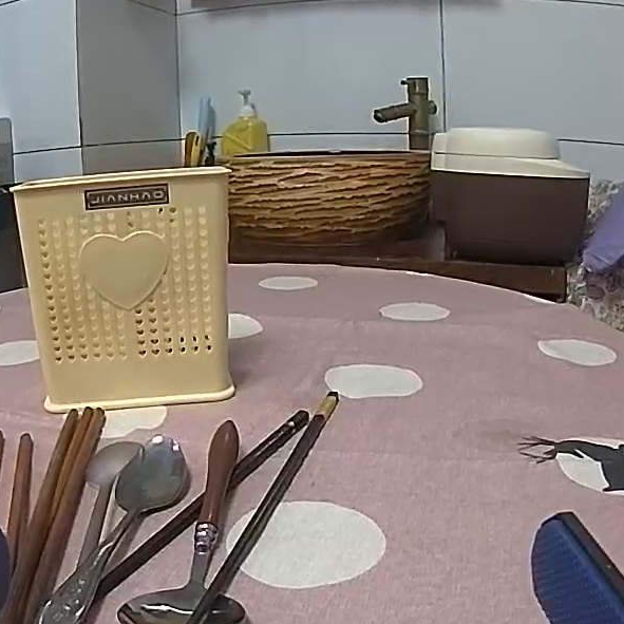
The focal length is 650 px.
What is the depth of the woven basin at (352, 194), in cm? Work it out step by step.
Physical size: about 13.9 cm
Edges: (328, 152), (328, 243)
Size in the image = 243 - 152 = 91 px
Depth = focal length * physical size / size in the image = 650 * 13.9 / 91 = 99.3 cm
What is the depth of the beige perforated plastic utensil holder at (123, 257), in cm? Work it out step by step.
Physical size: about 12.9 cm
Edges: (30, 296), (225, 282)
Size in the image = sqrt((225 - 30)^2 + (296 - 282)^2) = 196 px
Depth = focal length * physical size / size in the image = 650 * 12.9 / 196 = 42.8 cm
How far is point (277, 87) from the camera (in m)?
1.332
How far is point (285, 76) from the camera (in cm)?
132.0
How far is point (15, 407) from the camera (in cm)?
43.7
